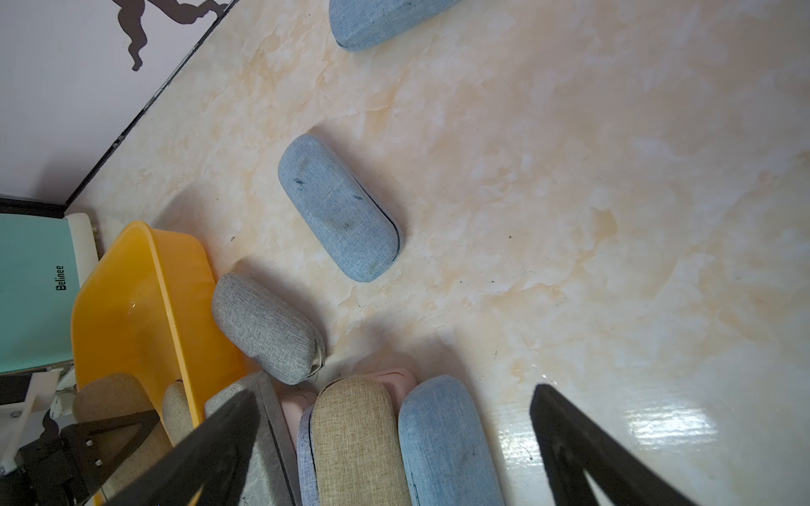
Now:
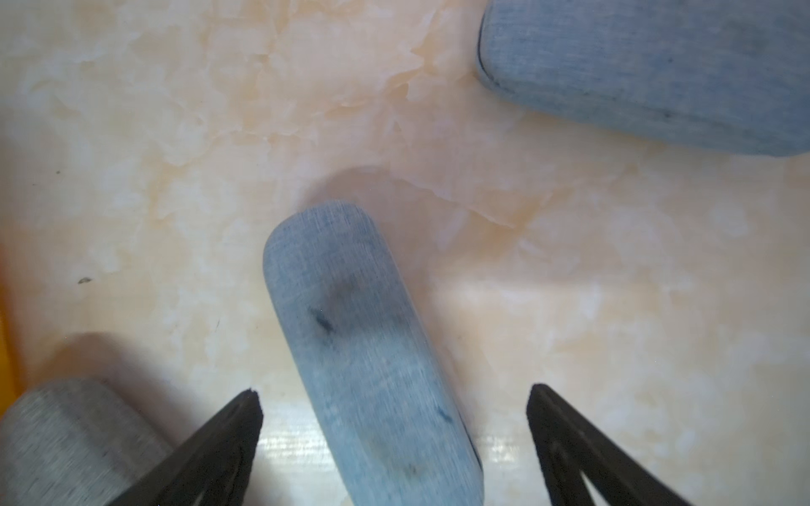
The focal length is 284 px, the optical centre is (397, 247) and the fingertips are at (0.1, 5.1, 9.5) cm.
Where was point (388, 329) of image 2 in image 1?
[325, 172]
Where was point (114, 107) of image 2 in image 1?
[228, 161]
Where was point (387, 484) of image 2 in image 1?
[338, 236]
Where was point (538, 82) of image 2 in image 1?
[354, 33]
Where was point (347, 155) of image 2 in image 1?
[309, 123]
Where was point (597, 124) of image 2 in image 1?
[402, 29]
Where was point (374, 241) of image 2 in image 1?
[313, 141]
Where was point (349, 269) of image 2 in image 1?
[304, 156]
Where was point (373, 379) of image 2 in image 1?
[324, 196]
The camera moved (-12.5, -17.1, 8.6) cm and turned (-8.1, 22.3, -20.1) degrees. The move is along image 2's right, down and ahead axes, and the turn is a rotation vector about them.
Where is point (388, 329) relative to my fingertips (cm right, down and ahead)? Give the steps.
Same point in image 1: (325, 172)
Lens distortion: small
Corrected for the turn = (325, 172) rotated by (8.1, -22.3, 20.1) degrees = (230, 60)
Shift in y = 60 - 329 = -269 px
Pixels from centre = 60 - 247 = -187 px
Depth = (focal length · move down - pixels from centre · move ahead) / shift = (284 · (-17.1) - (-187) · 8.6) / (-269) = (-4856.4 - (-1608.2)) / (-269) = -3248.2 / (-269) = 12.1 cm
Right of the camera ≈ -0.4 cm
Down from the camera ≈ 3.3 cm
Offset = (right, down, depth) - fingertips = (-0.4, 3.3, 12.1) - (0.1, 5.1, 9.5) = (-0.5, -1.8, 2.6) cm
If I closed now, would that point be between the fingertips? no
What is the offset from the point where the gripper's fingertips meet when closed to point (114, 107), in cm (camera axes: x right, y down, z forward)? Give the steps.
Same point in image 1: (228, 161)
Lens distortion: small
Corrected for the turn = (228, 161) rotated by (8.1, -22.3, 20.1) degrees = (74, -39)
Shift in y = -39 - 107 = -146 px
Pixels from centre = -39 - 247 = -286 px
Depth = (focal length · move down - pixels from centre · move ahead) / shift = (284 · (-17.1) - (-286) · 8.6) / (-146) = (-4856.4 - (-2459.6)) / (-146) = -2396.8 / (-146) = 16.4 cm
Right of the camera ≈ -16.4 cm
Down from the camera ≈ -7.6 cm
Offset = (right, down, depth) - fingertips = (-16.4, -7.6, 16.4) - (0.1, 5.1, 9.5) = (-16.5, -12.7, 6.9) cm
If I closed now, would that point be between the fingertips? no
